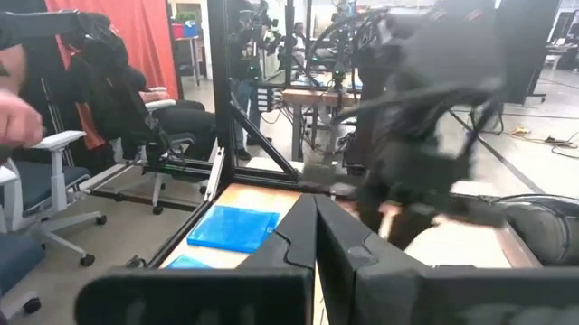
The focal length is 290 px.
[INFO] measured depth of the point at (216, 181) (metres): 0.79
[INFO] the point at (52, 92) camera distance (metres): 1.94
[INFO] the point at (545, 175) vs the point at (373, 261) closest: point at (373, 261)
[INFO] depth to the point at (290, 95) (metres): 1.97
